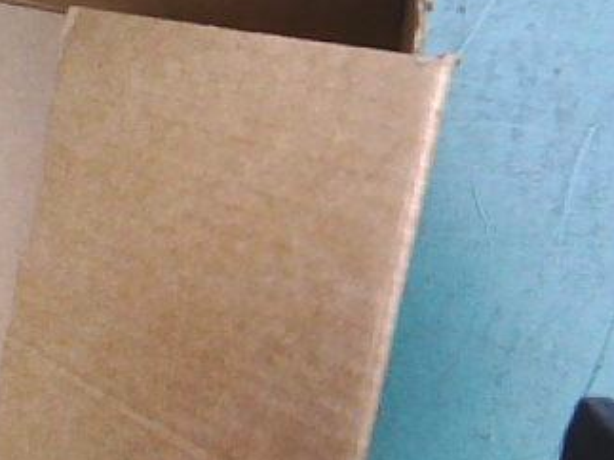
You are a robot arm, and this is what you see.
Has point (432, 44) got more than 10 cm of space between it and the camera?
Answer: yes
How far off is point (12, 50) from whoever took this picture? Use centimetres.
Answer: 27.6
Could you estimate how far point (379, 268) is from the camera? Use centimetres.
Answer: 16.2
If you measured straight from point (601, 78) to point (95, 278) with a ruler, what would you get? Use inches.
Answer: 6.0
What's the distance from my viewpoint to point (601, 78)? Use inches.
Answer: 10.5
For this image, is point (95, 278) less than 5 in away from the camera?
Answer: no
